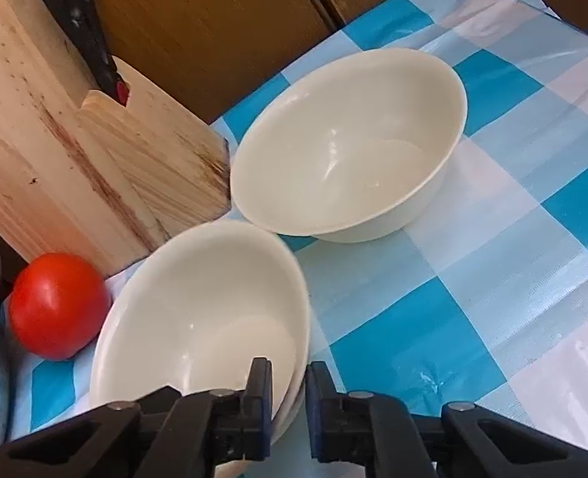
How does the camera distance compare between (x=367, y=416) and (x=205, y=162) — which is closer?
(x=367, y=416)

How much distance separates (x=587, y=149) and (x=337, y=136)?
4.99 inches

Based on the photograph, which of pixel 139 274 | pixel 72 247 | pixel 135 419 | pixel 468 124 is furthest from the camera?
pixel 72 247

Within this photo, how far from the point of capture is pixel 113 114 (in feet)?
0.767

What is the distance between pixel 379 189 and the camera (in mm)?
224

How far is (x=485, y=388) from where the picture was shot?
0.496 ft

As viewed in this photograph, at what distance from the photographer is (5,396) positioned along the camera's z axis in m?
0.284

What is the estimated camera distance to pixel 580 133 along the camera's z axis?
0.186 m

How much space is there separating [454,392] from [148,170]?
195 millimetres

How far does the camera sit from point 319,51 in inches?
12.81

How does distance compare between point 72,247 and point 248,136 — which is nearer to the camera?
point 248,136

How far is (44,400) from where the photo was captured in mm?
279

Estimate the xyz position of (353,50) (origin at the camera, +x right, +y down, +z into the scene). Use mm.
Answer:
(43, -134, 311)

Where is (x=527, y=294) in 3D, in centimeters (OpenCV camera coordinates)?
(9.0, 2.0, 16.2)

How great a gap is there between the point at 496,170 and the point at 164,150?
0.178m

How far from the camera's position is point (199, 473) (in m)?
0.067

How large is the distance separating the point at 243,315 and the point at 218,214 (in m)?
0.108

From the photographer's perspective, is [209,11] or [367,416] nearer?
[367,416]

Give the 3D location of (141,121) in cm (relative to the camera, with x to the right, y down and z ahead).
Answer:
(-8.7, -6.8, 25.1)

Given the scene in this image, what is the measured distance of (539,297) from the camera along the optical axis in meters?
0.159

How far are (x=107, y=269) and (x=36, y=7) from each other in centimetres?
18.1

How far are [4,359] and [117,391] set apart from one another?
0.618ft

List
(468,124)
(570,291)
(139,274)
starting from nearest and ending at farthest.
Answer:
(570,291) → (139,274) → (468,124)
